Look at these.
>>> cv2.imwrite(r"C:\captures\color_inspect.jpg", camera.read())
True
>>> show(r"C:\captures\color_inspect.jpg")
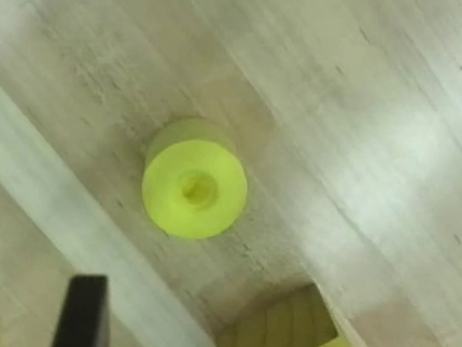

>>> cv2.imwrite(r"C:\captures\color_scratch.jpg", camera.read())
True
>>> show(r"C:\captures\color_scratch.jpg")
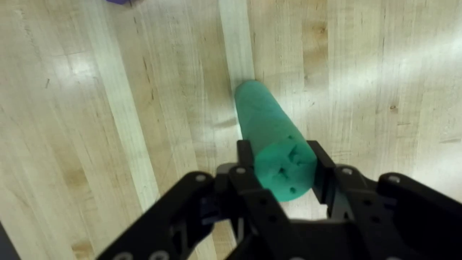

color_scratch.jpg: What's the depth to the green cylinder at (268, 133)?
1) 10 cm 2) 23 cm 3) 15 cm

3)

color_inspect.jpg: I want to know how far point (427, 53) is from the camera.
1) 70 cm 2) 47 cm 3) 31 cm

3)

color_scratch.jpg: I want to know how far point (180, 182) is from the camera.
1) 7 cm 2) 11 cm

2)

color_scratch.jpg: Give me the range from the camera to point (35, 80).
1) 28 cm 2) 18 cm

1)

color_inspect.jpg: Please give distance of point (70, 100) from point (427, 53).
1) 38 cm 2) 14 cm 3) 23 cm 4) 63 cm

2)

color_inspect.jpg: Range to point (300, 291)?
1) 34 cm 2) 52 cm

1)

